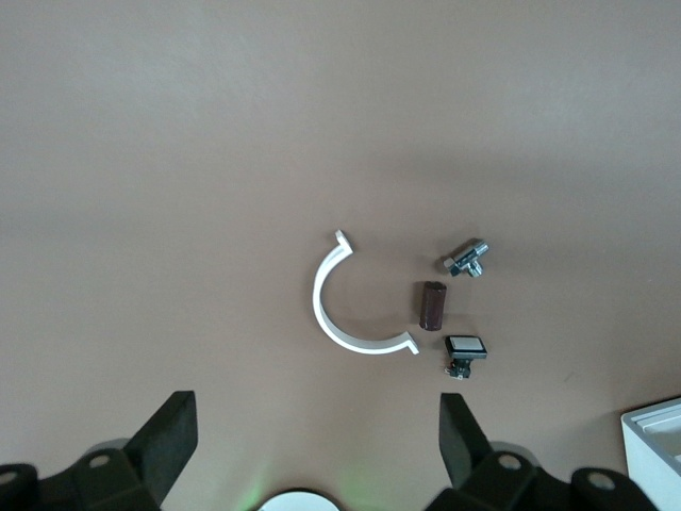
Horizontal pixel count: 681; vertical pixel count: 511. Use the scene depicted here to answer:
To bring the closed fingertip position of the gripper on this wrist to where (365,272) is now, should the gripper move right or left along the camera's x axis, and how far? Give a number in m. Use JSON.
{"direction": "right", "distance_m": 0.039}

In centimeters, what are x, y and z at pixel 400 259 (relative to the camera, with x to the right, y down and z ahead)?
(7.5, -0.1, 54.4)

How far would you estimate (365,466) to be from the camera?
0.66 m

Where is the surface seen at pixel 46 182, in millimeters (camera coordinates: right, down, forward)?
(-362, -94, 498)

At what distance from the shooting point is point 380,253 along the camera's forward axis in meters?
0.54

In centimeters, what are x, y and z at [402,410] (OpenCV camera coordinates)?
(8.9, 22.8, 62.4)

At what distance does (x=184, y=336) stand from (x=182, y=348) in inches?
0.76

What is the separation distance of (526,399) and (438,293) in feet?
0.80

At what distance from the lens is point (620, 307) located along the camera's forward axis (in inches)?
22.73

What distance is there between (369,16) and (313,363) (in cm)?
44.6

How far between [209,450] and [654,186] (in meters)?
0.73

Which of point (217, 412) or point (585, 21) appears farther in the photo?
point (217, 412)

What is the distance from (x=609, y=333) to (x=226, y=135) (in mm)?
591

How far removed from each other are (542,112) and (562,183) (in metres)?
0.09

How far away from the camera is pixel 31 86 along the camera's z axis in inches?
18.20

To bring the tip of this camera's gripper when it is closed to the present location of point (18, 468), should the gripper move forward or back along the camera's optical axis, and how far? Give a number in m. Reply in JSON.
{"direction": "back", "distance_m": 0.064}

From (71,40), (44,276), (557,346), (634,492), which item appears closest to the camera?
(634,492)

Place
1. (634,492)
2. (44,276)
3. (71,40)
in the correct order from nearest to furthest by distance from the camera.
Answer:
(634,492) < (71,40) < (44,276)

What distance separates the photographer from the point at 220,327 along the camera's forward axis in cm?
56.9

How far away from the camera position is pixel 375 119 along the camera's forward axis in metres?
0.48

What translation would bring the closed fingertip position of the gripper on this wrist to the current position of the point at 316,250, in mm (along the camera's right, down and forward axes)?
(-25, -74, 372)

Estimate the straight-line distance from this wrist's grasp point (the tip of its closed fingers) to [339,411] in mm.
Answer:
486

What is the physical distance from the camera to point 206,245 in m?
0.53

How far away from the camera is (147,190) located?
50.5cm

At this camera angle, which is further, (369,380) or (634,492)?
(369,380)

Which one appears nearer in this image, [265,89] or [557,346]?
[265,89]

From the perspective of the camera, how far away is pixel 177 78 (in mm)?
464
